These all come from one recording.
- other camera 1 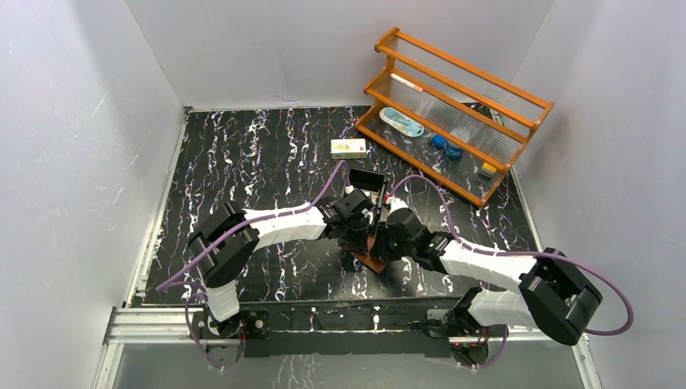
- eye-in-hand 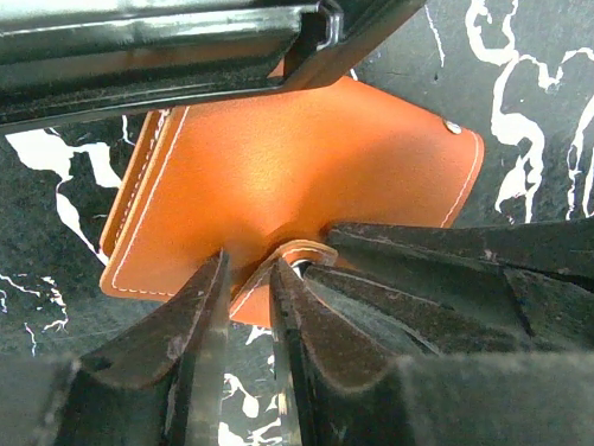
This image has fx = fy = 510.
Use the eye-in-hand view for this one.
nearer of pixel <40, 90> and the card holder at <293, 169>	pixel <40, 90>
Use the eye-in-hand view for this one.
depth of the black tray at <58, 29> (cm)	7.3
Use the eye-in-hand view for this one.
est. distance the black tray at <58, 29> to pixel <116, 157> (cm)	6.1
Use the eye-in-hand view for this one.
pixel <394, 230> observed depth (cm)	13.8
